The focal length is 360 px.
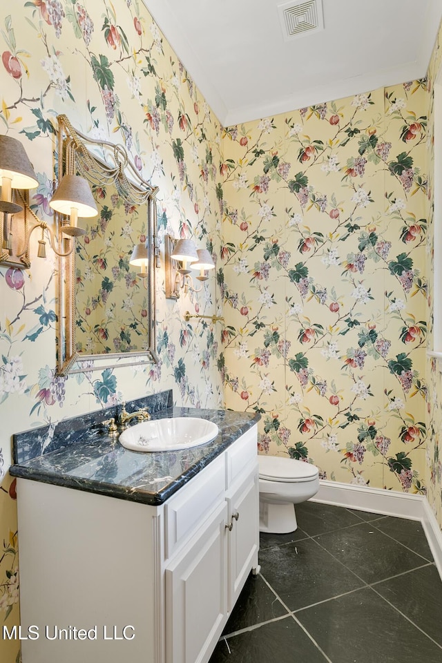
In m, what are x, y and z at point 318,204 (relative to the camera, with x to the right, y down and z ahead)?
(0.69, -0.90, 2.56)

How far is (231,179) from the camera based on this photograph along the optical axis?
282 cm

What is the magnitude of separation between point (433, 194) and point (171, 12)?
5.79 feet

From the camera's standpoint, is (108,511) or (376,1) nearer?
(108,511)

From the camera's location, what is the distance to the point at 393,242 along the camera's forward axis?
238 centimetres

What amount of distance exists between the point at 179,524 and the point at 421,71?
9.47ft

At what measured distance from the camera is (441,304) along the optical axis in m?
2.06

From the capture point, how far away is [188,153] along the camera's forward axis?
2.26 meters

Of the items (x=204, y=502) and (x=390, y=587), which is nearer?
(x=204, y=502)

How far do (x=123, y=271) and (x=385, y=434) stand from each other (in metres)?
1.98

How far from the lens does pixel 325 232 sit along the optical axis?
254 cm

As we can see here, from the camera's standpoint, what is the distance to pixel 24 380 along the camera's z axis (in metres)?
1.14

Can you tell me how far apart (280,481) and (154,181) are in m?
1.79

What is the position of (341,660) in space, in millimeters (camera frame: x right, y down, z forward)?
(446, 1218, 1332)

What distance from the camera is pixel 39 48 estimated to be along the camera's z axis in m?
1.20

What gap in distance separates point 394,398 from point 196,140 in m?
2.15

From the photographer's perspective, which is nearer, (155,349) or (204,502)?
(204,502)

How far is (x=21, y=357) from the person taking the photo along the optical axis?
1136mm

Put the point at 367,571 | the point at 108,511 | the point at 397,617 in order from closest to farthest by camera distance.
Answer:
the point at 108,511
the point at 397,617
the point at 367,571

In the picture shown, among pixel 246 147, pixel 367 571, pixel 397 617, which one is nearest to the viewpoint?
pixel 397 617

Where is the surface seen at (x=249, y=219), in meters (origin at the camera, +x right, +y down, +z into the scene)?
(0.22, -0.86, 2.76)

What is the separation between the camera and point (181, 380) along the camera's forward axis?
2.13m

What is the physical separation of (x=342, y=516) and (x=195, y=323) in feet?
5.24
